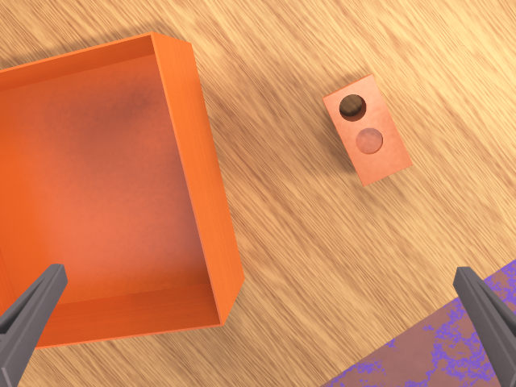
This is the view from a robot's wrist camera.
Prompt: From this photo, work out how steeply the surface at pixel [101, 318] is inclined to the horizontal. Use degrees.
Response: Roughly 90°

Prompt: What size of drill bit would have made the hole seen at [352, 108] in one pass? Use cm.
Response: Roughly 2.3 cm

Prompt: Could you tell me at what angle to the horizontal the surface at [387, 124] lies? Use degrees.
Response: Roughly 0°

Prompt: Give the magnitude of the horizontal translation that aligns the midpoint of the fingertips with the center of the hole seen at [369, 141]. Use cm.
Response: Roughly 4.9 cm

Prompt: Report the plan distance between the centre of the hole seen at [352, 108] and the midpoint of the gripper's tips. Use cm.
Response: Roughly 4.4 cm

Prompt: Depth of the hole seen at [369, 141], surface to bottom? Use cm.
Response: Roughly 0.9 cm

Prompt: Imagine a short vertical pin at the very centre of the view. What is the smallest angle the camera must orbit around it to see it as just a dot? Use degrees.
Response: Roughly 15°

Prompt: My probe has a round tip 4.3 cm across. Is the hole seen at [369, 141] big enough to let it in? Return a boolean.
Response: False

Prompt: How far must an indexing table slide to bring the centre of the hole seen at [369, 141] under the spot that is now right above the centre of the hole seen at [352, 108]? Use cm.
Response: Roughly 3.1 cm

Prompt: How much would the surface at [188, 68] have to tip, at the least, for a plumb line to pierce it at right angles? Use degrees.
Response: Roughly 90°

